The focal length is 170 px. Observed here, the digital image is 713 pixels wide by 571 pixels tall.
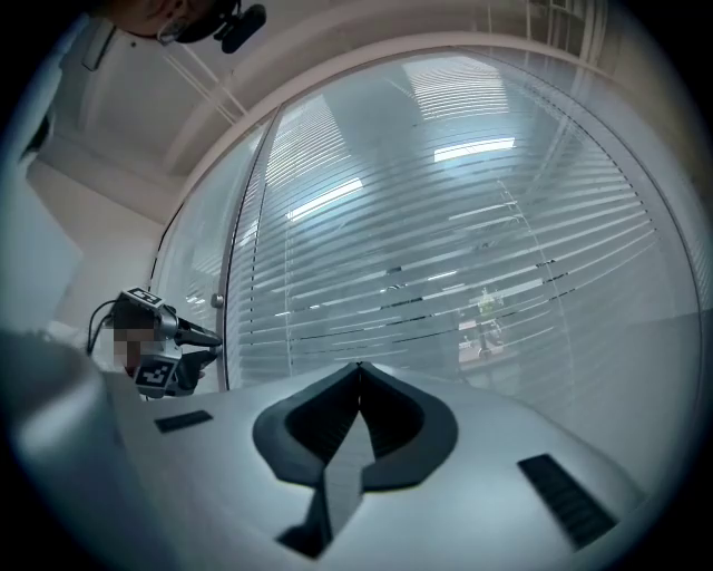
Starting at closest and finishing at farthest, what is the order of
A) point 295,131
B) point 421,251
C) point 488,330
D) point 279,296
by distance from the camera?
point 488,330 < point 421,251 < point 279,296 < point 295,131

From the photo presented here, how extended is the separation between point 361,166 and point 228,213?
1.612 ft

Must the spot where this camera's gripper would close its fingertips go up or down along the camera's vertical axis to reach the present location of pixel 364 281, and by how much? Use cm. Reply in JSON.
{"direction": "up", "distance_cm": 5.4}

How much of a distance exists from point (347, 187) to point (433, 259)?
0.191 meters

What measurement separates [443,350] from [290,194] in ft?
1.287

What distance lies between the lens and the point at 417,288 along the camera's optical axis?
0.620 feet

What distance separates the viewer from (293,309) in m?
0.247

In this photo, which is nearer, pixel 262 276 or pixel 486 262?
pixel 486 262

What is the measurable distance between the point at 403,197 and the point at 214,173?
136.0cm

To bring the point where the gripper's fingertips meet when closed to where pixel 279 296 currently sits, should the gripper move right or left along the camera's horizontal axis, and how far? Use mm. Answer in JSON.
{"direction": "left", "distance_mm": 123}

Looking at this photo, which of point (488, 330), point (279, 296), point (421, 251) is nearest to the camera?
point (488, 330)

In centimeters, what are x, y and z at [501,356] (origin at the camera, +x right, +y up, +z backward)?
(15.3, -7.8, -13.8)

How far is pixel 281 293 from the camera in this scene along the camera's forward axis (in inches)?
10.39

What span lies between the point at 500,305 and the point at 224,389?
46.8 cm

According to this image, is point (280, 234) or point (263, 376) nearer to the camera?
point (263, 376)

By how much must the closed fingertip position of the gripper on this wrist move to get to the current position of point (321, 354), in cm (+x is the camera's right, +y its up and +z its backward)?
(-4.1, -4.3, -10.6)

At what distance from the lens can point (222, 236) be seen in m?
0.443

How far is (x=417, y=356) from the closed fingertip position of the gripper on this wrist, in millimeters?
101

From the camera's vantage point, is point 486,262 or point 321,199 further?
point 321,199

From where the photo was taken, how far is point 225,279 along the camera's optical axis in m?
0.319

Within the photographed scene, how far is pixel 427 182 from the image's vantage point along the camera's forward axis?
0.218 metres

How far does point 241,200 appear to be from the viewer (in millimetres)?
398

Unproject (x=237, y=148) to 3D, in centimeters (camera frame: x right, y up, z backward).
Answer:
(-76.1, 85.1, -76.7)

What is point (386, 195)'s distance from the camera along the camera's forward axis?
23.8cm

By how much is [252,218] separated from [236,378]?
14.16 inches

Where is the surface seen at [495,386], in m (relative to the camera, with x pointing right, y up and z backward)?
(0.146, -0.110, -0.131)

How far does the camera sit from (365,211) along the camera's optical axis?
0.243 m
